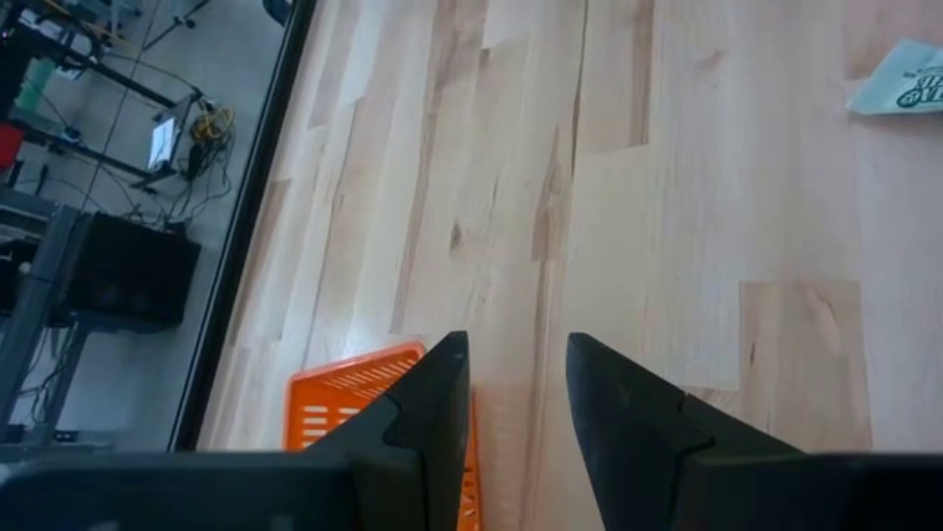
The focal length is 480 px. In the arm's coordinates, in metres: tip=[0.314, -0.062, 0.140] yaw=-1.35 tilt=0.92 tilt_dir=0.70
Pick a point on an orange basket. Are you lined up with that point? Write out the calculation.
Orange basket: pixel (332, 390)
Where the gripper would land if lowered straight down: (657, 422)
Offset right in the image ≈ -0.187 m
Offset up in the image ≈ 0.029 m
Image right, in the arm's axes = (cos(yaw), sin(yaw)) = (cos(-1.35), sin(-1.35)) = (0.219, -0.976)
Image up, in the arm's axes = (-sin(yaw), cos(yaw)) = (0.976, 0.219)
Move = offset right × image right + offset up × image up = -0.187 × (0.219, -0.976) + 0.029 × (0.976, 0.219) = (-0.013, 0.189) m
Target = tip + move = (0.314, -0.062) + (-0.013, 0.189) = (0.301, 0.127) m
Distance to move = √((-0.013)² + 0.189²) = 0.189 m
Lined up (within 0.02 m)? 0.189 ≥ 0.02, so no
